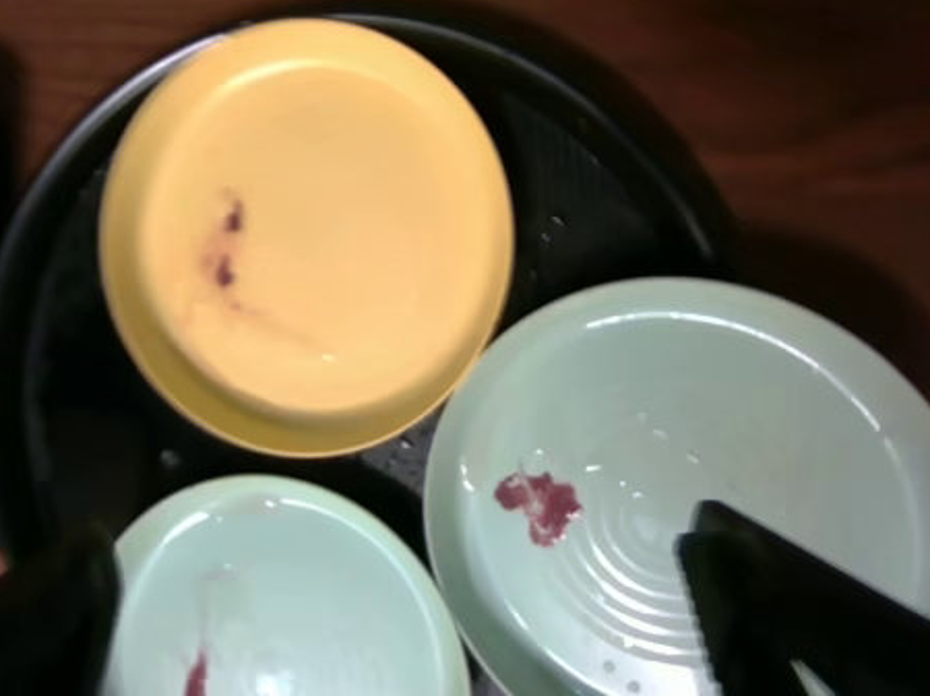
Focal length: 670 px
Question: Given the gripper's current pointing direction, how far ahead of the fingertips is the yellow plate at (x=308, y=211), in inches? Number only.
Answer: 8.9

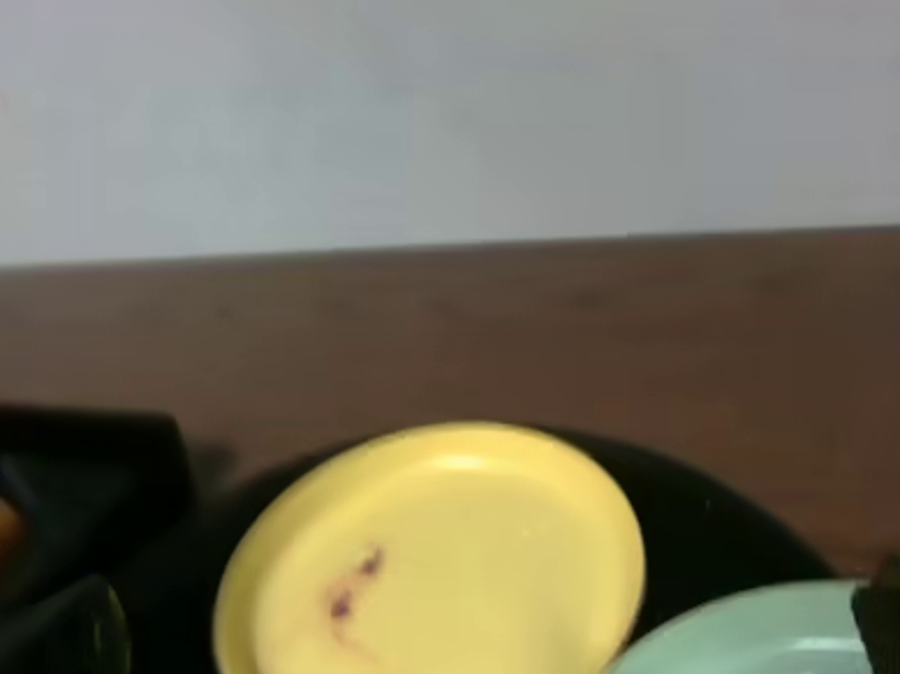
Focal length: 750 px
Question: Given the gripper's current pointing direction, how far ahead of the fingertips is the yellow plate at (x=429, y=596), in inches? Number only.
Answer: 7.4

